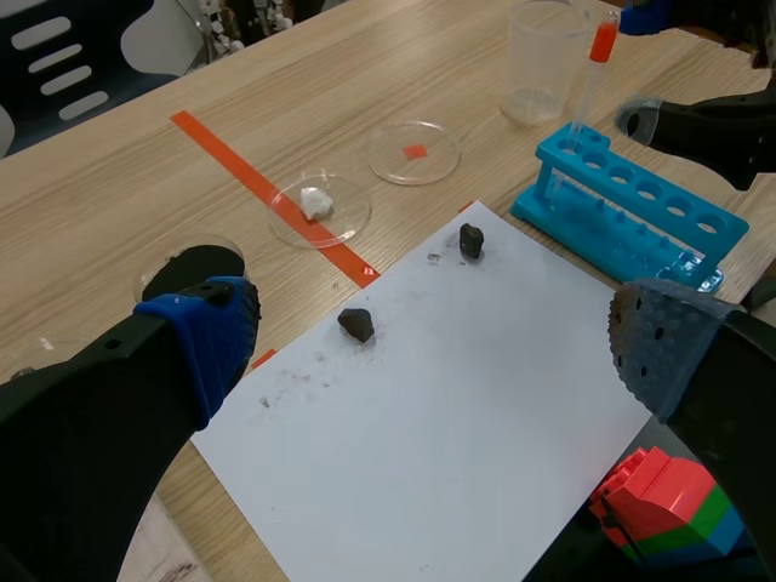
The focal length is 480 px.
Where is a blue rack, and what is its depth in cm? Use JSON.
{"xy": [626, 241], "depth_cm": 37.6}
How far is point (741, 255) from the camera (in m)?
0.384
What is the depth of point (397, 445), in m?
0.303
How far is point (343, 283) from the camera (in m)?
0.378
